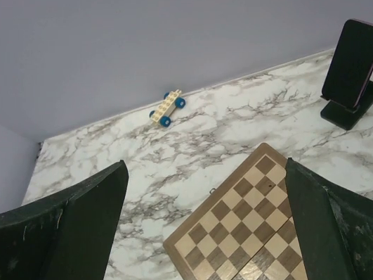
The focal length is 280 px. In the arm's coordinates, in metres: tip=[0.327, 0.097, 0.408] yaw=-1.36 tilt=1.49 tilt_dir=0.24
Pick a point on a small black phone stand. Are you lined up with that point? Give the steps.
Small black phone stand: pixel (355, 110)
Spot straight below the gripper: (304, 273)
Error right in the picture: about 0.148 m
Error up in the picture: about 0.254 m
Picture right, in the arm's axes = (cos(yaw), sin(yaw)) = (cos(-1.36), sin(-1.36)) = (0.209, -0.978)
Picture up, in the arm's axes = (-sin(yaw), cos(yaw)) = (0.978, 0.209)
Move = error right * picture right + error up * picture up = 0.148 * (0.209, -0.978) + 0.254 * (0.978, 0.209) = (0.279, -0.092) m
New position = tip + move = (0.327, 0.097) + (0.279, -0.092) = (0.606, 0.005) m
Distance to move = sqrt(0.279^2 + (-0.092)^2) = 0.294 m
Lined up (within 0.02 m)? 0.294 >= 0.02, so no
